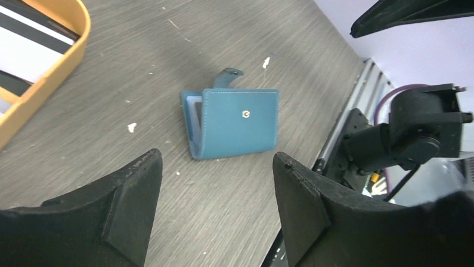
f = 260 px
[INFO] fingertip distance (the card holder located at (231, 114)): 114 millimeters.
[INFO] fingertip distance (the black strip located at (9, 23)): 202 millimeters.
